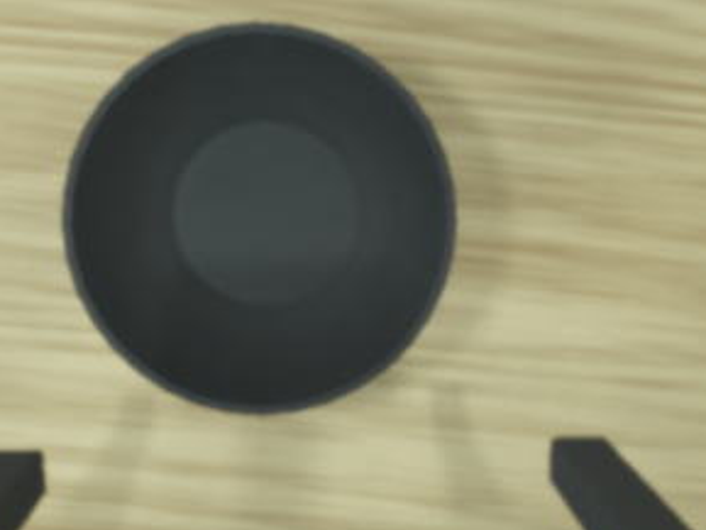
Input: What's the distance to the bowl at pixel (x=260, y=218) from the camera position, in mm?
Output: 246 mm
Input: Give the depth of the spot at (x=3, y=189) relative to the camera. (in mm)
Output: 243 mm
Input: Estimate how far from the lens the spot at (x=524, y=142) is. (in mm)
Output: 252 mm
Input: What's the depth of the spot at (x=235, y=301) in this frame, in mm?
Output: 250 mm
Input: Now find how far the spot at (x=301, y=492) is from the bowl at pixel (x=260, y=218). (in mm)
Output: 100 mm
